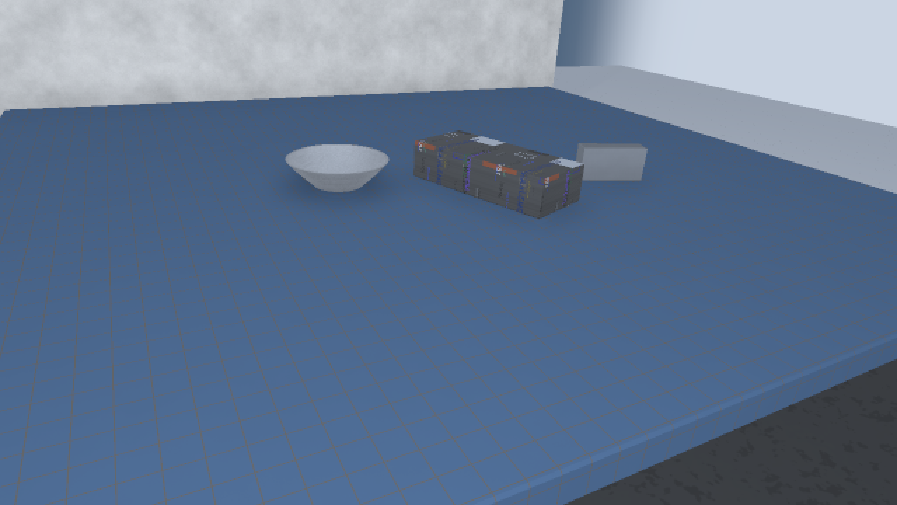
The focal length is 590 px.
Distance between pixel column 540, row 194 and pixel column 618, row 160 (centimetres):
17.9 cm
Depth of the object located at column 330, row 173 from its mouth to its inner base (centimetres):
2.7 cm
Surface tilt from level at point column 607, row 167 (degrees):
90°
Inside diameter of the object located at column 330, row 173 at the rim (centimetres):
10.6 cm
